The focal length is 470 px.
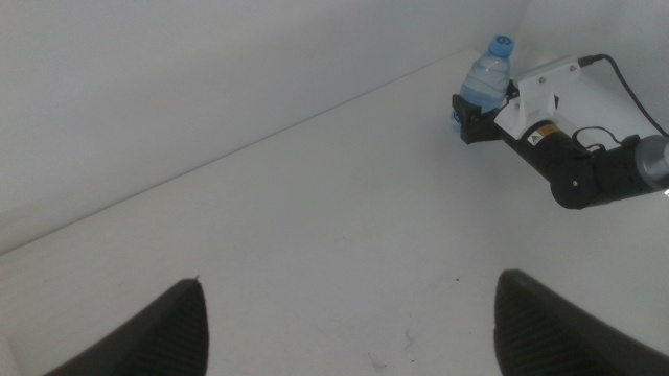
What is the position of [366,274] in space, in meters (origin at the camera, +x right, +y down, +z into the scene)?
(0.042, 0.111, 0.612)

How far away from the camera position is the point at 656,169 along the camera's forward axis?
466mm

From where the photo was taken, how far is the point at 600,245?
2.114 ft

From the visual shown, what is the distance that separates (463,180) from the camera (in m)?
0.71

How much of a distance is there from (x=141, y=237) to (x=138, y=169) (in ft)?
0.30

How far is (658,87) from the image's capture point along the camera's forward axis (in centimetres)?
78.5

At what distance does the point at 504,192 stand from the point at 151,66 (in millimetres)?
504

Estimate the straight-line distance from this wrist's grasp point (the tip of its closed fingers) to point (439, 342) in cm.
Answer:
47.9

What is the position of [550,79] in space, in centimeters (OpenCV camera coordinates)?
(26.9, -13.5, 59.2)

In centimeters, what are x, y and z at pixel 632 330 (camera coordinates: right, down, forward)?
(36.1, 17.2, 57.4)

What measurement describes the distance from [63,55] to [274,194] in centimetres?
31.8

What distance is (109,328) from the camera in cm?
55.5

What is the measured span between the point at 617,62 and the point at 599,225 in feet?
1.09

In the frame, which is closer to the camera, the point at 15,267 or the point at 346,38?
the point at 15,267

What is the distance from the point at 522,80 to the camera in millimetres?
582

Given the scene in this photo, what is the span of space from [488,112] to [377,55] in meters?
0.20

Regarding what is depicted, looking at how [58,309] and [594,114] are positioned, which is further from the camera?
[594,114]

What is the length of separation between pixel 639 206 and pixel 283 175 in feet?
1.71

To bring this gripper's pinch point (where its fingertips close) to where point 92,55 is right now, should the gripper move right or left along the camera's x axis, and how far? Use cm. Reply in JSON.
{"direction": "left", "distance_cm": 25.5}

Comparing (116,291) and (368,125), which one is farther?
(368,125)

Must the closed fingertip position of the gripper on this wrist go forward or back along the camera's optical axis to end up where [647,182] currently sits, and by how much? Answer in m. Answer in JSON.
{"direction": "forward", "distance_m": 0.356}

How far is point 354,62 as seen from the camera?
74.8cm

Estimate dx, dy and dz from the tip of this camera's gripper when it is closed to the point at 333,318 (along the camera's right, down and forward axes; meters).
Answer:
(-0.004, 0.126, 0.454)

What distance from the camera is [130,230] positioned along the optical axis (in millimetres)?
641

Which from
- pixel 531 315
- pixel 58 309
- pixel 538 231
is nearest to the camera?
pixel 531 315

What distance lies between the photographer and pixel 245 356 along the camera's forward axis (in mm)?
541

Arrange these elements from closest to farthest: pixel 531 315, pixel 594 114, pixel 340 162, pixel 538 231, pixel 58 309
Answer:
pixel 531 315 < pixel 58 309 < pixel 538 231 < pixel 340 162 < pixel 594 114
